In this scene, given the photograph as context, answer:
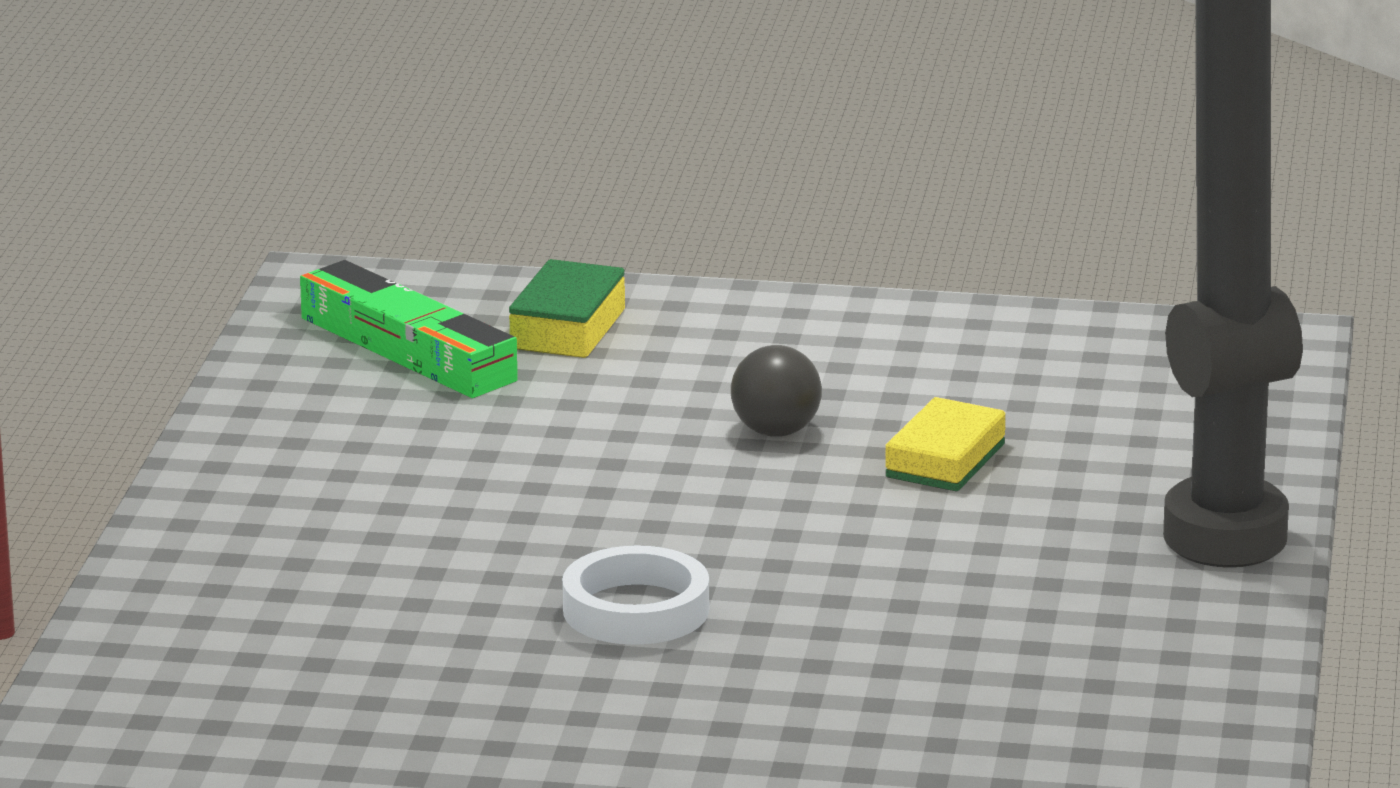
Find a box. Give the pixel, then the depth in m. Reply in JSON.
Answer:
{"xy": [409, 328], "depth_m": 3.708}

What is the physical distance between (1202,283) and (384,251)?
97.15 inches

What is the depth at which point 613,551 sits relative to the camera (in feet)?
11.144

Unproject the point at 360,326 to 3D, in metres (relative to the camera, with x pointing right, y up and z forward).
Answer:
(-0.257, 0.051, 3.754)

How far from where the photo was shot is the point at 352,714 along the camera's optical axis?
10.627ft

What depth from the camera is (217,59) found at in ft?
20.618

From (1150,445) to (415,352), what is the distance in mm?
556

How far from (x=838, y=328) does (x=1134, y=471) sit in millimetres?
325

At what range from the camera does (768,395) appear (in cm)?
357.5

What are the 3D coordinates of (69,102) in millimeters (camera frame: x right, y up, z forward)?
(-783, 362, 6154)

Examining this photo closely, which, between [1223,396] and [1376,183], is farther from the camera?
[1376,183]

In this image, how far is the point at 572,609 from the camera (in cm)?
334.1

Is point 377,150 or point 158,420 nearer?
point 158,420

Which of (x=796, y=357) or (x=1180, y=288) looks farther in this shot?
(x=1180, y=288)

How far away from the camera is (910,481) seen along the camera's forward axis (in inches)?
139.55

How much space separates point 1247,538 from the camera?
11.188ft

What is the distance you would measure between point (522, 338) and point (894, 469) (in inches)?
13.90

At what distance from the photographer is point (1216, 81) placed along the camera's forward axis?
3305 mm
